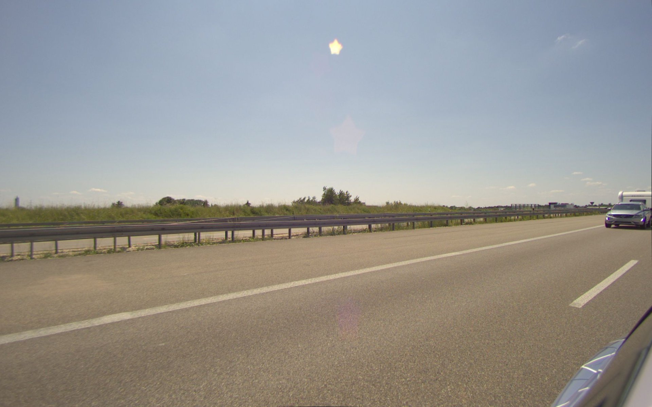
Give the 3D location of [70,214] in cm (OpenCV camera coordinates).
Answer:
(-1609, 94, 2163)

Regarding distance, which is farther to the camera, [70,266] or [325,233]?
[325,233]

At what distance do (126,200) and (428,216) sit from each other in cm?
2209

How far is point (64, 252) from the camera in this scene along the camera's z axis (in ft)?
34.5

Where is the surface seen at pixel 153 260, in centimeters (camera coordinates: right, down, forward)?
(-426, 149, 854)

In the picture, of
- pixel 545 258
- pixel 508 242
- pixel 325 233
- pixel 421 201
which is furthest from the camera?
pixel 421 201

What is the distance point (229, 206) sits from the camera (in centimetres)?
2982

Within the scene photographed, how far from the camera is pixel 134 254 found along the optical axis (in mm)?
9582

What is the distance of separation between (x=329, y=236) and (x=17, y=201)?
20.3 metres

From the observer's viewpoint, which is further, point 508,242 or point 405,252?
point 508,242

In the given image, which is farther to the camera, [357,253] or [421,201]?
[421,201]

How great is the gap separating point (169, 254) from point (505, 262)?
8940mm

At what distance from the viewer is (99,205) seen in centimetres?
2389

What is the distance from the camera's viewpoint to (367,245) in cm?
1164

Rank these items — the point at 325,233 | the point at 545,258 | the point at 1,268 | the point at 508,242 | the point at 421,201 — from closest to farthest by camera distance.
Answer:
the point at 1,268, the point at 545,258, the point at 508,242, the point at 325,233, the point at 421,201

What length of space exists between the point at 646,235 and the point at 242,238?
714 inches

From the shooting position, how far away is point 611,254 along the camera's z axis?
31.8 ft

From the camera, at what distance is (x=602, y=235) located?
1516 cm

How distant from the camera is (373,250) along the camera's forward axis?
10446 millimetres

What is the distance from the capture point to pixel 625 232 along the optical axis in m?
16.9

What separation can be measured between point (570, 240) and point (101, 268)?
51.7ft

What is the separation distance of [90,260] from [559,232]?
766 inches

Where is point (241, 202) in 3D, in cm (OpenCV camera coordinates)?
(-745, 31, 3135)
